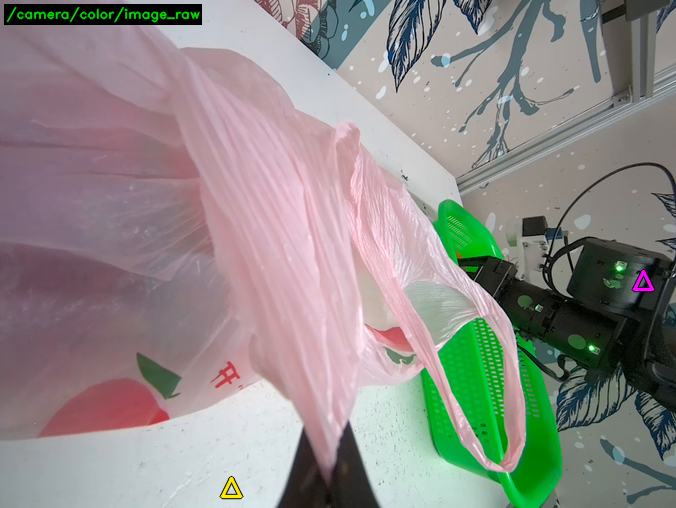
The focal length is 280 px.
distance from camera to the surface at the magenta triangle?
27.8 cm
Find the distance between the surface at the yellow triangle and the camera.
20.6 cm
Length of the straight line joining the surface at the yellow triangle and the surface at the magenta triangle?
39.0 cm
